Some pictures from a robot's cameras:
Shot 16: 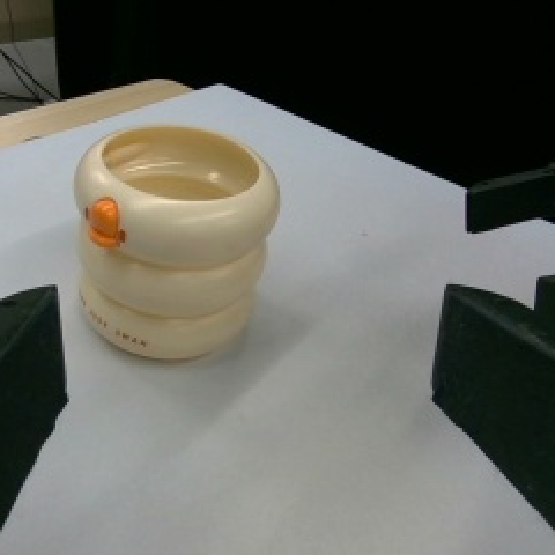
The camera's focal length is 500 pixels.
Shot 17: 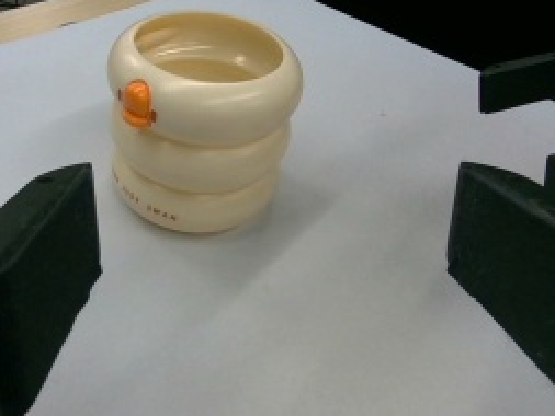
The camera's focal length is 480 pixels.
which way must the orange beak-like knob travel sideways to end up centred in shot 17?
Right.

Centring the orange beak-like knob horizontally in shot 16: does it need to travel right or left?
Right.

